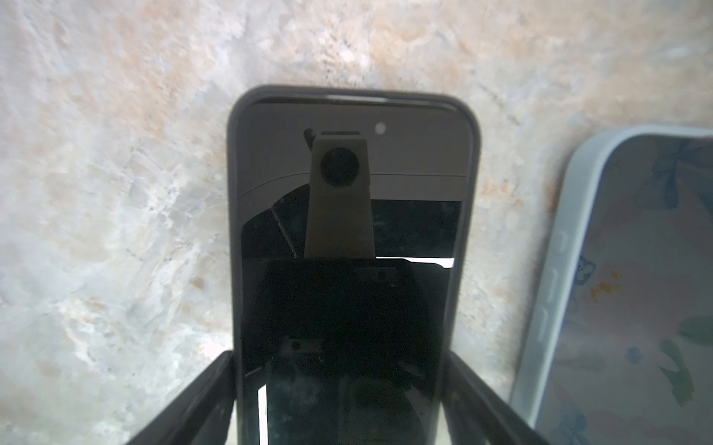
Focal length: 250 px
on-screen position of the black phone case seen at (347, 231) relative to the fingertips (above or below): above
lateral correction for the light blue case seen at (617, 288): right
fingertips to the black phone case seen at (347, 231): 0.4 cm right, then 5.0 cm up, then 0.8 cm forward
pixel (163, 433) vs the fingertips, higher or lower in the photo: lower
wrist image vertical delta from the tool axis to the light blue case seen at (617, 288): 2.5 cm up
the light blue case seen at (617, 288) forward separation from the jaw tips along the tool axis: 1.0 cm
